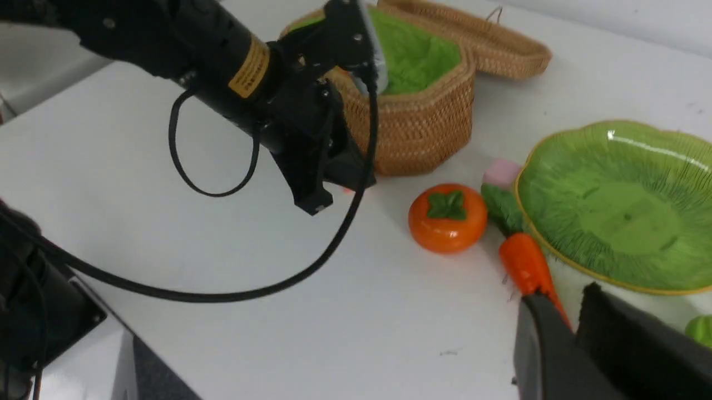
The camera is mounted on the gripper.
> How far apart, point to point, are point 141,23 and the wicker basket at 423,131?
Roughly 14.4 inches.
